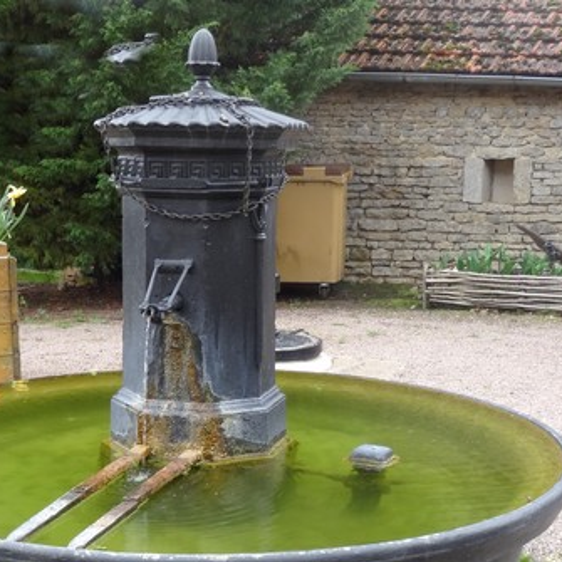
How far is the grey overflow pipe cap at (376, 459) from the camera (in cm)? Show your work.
Endpoints: (348, 458), (398, 458)
True size ≈ 18.6 cm
Apparent size = 398 − 348 = 50 px
Focal length ≈ 1150 px
Distance = focal length × true size / apparent size = 1150 × 18.6 / 50 = 427.8 cm
